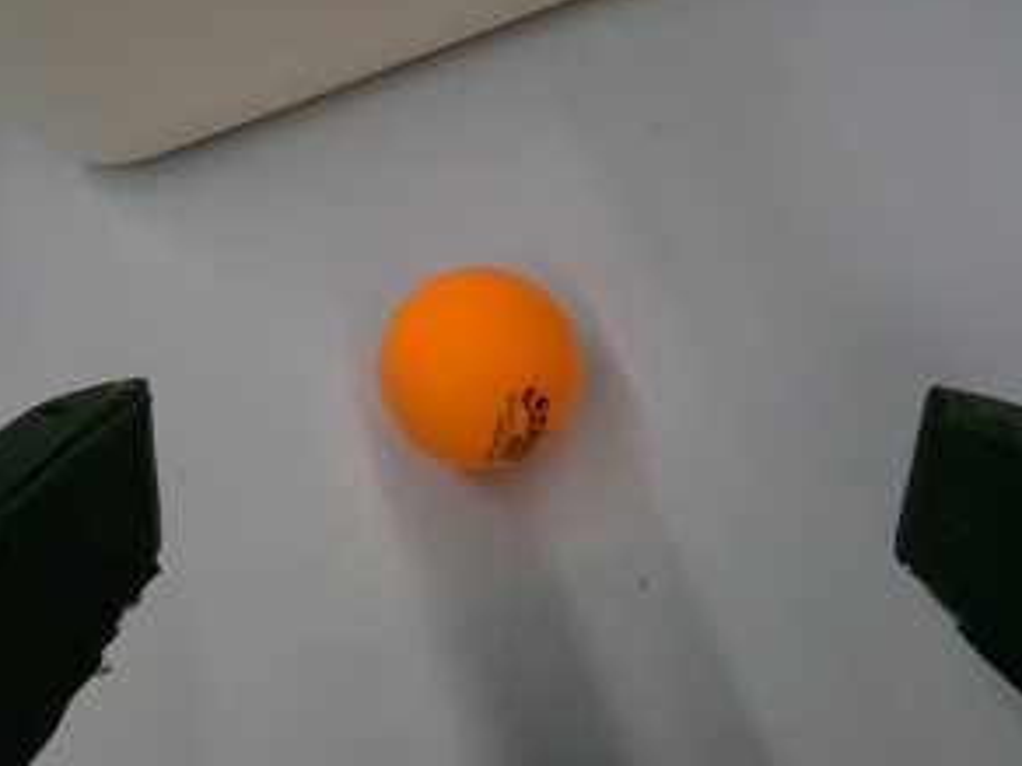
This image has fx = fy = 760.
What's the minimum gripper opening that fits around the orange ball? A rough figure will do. About 38 mm
